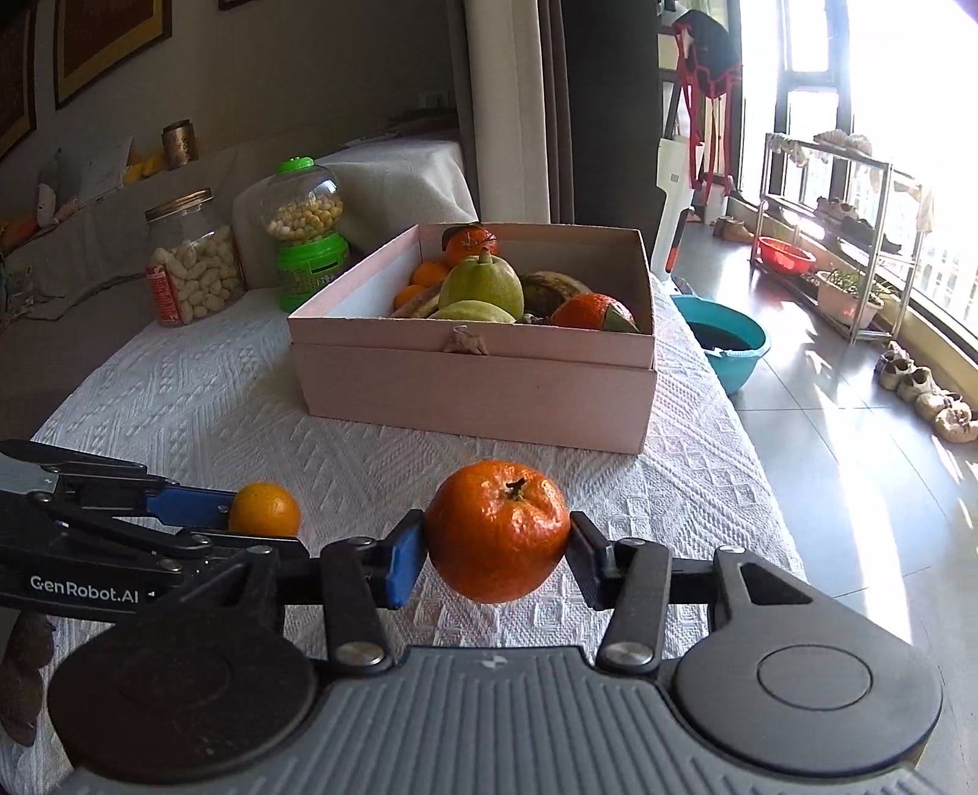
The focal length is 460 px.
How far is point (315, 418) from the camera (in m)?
0.27
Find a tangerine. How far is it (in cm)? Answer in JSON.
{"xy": [499, 529], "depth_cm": 10.6}
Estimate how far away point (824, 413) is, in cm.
108.1
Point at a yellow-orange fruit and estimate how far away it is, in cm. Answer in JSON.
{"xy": [264, 511], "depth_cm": 16.9}
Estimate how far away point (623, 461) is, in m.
0.22
